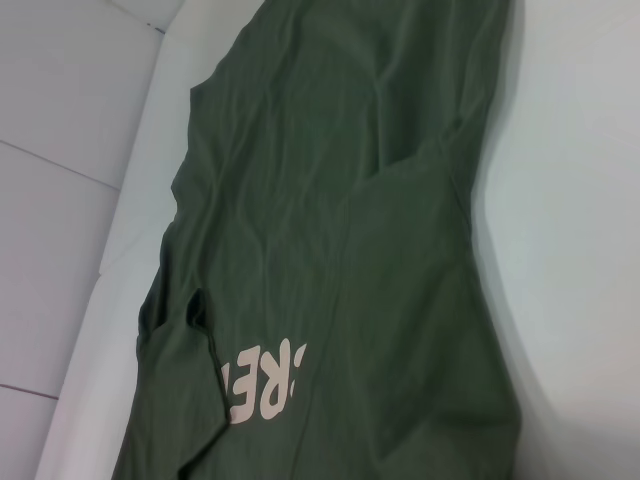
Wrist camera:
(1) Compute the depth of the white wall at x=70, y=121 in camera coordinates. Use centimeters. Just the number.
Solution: 113.8
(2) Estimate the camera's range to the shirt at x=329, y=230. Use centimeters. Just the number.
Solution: 41.4
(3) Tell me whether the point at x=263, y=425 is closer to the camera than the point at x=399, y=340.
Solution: Nope.
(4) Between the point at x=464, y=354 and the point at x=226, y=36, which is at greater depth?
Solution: point at x=226, y=36
